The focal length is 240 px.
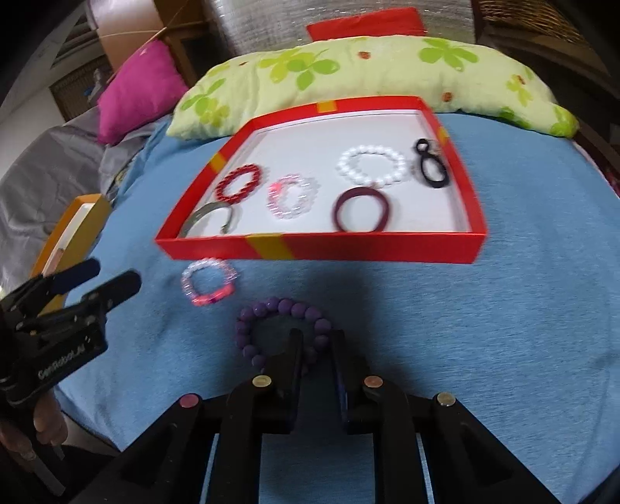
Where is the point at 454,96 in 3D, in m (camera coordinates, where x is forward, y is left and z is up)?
(0.231, -0.206, 0.260)

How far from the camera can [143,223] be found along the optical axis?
284 mm

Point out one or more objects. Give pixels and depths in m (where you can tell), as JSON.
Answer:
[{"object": "red box", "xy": [348, 248], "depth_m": 0.145}, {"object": "purple bead bracelet", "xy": [271, 310]}]

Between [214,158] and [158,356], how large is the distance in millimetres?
238

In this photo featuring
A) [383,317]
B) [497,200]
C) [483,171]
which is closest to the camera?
[383,317]

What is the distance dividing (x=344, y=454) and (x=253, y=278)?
13.1 centimetres

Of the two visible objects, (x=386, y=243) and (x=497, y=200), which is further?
(x=497, y=200)

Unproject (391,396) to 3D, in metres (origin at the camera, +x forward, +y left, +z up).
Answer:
(0.067, -0.025, -0.040)

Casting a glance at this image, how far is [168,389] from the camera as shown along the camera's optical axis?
139 millimetres

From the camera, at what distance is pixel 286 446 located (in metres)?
0.104

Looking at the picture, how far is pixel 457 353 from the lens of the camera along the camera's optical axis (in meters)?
0.108

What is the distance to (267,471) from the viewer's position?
0.097 m

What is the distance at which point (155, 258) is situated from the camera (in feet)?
0.734

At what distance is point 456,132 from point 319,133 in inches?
7.22

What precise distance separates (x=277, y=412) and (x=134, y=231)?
35.6 cm

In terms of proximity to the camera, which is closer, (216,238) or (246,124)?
(216,238)

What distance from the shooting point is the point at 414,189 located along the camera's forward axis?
177 mm

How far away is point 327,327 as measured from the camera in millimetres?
131
